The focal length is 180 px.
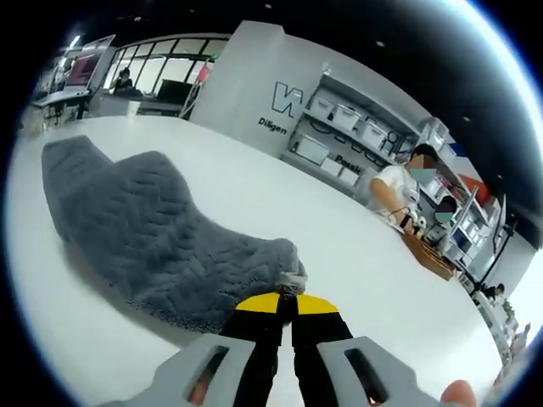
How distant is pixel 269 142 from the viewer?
2609 millimetres

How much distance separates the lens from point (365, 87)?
206.6 cm

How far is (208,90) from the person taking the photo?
2.208 metres

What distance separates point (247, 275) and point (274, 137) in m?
2.710

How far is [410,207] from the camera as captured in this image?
1070 millimetres

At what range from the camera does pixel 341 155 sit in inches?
100.01

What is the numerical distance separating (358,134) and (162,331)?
7.776ft

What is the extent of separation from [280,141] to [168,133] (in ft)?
7.160

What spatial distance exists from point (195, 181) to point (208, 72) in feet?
9.563

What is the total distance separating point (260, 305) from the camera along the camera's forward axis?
3.39 inches

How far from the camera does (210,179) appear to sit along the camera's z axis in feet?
1.295

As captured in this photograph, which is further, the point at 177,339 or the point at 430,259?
the point at 430,259

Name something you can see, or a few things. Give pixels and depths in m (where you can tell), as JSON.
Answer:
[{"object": "bench", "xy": [356, 263], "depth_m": 0.361}, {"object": "towel", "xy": [145, 230]}]

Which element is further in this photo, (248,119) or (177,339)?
(248,119)

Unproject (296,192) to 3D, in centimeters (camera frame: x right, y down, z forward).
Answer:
(5.2, -6.5, 61.3)

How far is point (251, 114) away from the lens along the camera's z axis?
2.458 meters

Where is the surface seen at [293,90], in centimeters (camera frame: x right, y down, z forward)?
(17.5, -182.5, 226.1)

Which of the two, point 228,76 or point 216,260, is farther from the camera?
point 228,76
